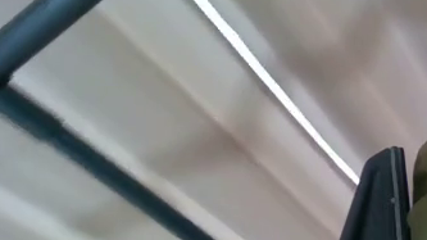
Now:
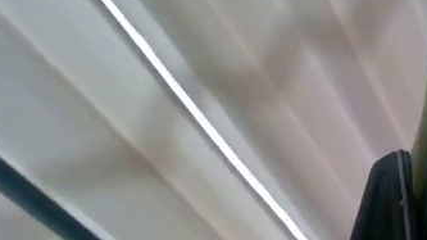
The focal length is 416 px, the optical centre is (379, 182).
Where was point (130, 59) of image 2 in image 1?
[219, 50]
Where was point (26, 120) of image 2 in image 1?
[133, 113]
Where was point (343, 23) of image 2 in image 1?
out of view
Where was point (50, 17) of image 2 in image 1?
[146, 16]
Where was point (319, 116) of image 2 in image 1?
[402, 90]
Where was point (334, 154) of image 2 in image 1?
[416, 127]
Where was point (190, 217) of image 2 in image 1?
[279, 192]
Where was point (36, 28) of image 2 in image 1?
[135, 28]
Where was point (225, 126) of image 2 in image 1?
[310, 108]
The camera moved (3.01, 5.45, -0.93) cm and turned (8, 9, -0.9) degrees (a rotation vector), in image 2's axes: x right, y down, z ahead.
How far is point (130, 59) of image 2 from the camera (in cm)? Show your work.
Match in image 1: (219, 50)
Lens distortion: small
Corrected for the turn = (219, 50) rotated by (-8, -9, 0.9) degrees = (148, 101)
Disparity in y = 101 - 59 = 42 px
Pixels from centre = 101 - 182 = -81 px
Depth = (focal length * move down - pixels from centre * move ahead) / disparity = (416 * 5.45 - (-81) * (-0.93)) / 42 = (2267.2 - 75.33) / 42 = 2191.87 / 42 = 52.2 cm
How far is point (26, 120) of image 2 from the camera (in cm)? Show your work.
Match in image 1: (133, 113)
Lens distortion: too large to triangulate
Depth by eye ~ 52.7 cm
